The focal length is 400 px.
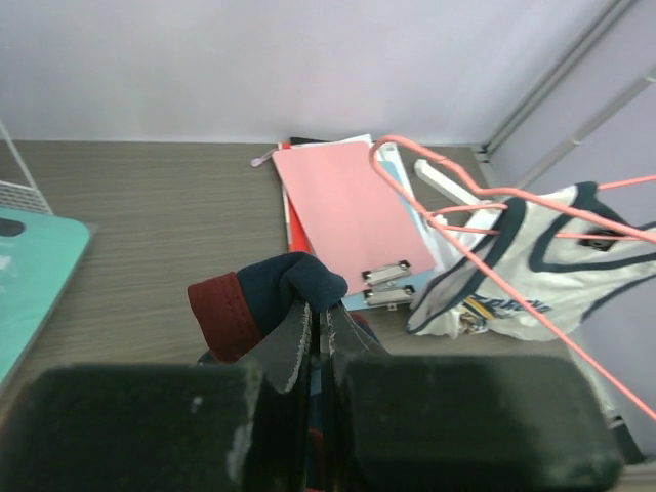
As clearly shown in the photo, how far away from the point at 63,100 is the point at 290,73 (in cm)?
35.8

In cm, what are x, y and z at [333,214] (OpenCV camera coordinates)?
(0.9, -6.0, 73.2)

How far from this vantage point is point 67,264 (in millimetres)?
546

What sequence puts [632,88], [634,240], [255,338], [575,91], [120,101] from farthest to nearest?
[575,91], [120,101], [632,88], [634,240], [255,338]

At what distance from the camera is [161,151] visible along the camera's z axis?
721 mm

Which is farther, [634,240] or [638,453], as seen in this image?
[638,453]

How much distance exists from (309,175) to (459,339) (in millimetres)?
404

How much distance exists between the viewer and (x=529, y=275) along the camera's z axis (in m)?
0.463

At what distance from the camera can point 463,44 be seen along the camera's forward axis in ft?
2.361

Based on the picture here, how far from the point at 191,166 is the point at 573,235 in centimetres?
60.3

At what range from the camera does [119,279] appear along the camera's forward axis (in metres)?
0.590

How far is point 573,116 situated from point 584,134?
225 mm

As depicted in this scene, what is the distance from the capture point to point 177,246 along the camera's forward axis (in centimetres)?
64.2

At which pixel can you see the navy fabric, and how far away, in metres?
(277, 287), 0.143 metres

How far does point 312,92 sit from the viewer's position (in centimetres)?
72.9

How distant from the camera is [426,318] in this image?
1.801 feet

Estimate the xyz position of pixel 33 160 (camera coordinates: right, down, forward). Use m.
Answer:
(-0.476, -0.141, 0.641)

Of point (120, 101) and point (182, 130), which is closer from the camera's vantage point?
point (120, 101)
